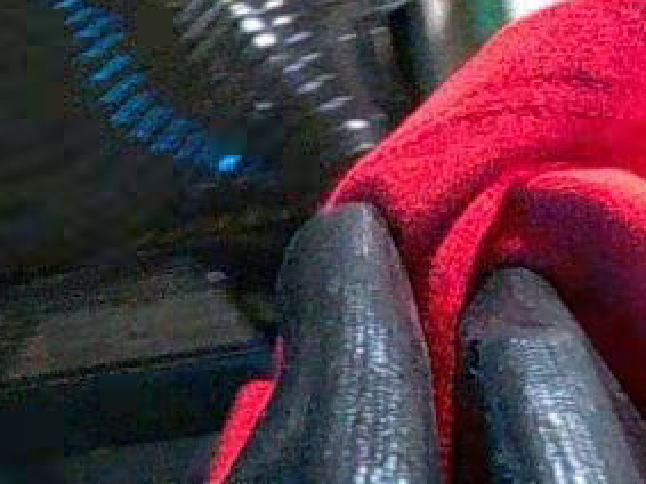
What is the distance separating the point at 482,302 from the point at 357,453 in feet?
0.10

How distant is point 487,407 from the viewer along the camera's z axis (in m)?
0.07

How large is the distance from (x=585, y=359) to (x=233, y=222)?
46.4 cm

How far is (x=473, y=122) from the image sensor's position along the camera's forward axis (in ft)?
0.32

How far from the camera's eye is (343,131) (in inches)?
20.78

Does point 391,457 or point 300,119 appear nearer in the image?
point 391,457

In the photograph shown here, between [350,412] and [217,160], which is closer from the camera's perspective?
[350,412]

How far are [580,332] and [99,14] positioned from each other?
0.52 metres

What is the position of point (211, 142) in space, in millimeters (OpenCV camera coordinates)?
(-65, -58, 536)

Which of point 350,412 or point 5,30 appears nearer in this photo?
point 350,412

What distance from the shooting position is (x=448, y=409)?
8.2 centimetres

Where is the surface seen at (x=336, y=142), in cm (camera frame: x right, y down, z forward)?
(0.7, -5.7, 52.6)

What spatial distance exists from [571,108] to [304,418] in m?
0.05

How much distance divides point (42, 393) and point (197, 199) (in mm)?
182

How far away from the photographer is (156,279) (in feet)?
1.82

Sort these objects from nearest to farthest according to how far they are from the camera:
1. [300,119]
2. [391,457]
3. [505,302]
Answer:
[391,457], [505,302], [300,119]

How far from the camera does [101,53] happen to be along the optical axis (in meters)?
0.55

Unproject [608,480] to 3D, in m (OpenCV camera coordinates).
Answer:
(0.019, 0.016, 0.063)

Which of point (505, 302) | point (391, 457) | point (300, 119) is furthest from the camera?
point (300, 119)

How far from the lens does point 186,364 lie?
0.58 metres

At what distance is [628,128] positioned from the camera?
10.1 cm

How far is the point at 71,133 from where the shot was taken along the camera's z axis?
554 mm

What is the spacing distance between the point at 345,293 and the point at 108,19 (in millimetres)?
514
